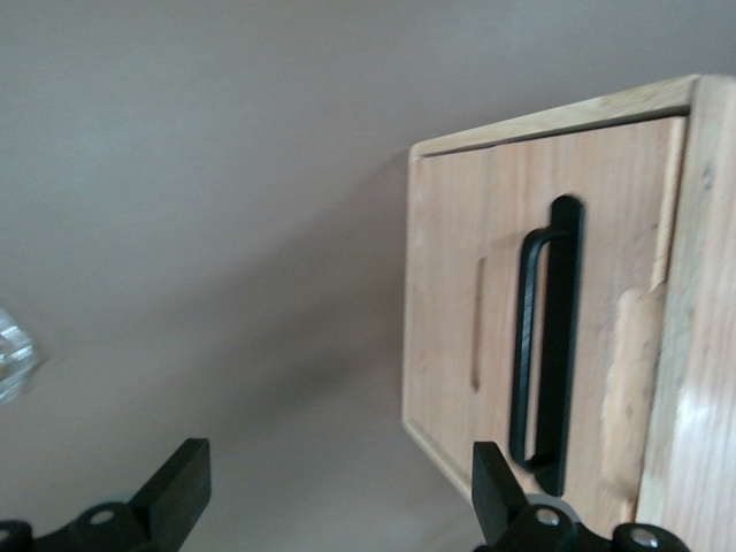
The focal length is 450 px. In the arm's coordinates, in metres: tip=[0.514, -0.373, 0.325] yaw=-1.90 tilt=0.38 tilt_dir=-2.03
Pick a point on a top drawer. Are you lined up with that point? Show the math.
Top drawer: pixel (552, 312)
Going straight down, the gripper lands at: (242, 272)
Gap right in the picture: about 0.162 m
Gap up in the picture: about 0.007 m (measured in the arm's xy plane; from this camera angle, the point appears below the landing spot)
Picture right, in the arm's axes = (cos(yaw), sin(yaw)) = (cos(-1.90), sin(-1.90)) = (-0.323, -0.946)
Picture up, in the arm's axes = (-sin(yaw), cos(yaw)) = (0.946, -0.323)
Move = gap right * picture right + gap up * picture up = 0.162 * (-0.323, -0.946) + 0.007 * (0.946, -0.323) = (-0.046, -0.156) m
Target = tip + move = (0.514, -0.373) + (-0.046, -0.156) = (0.468, -0.529) m
Length of the move = sqrt((-0.046)^2 + (-0.156)^2) = 0.163 m
Lined up (within 0.02 m)? 0.163 >= 0.02, so no
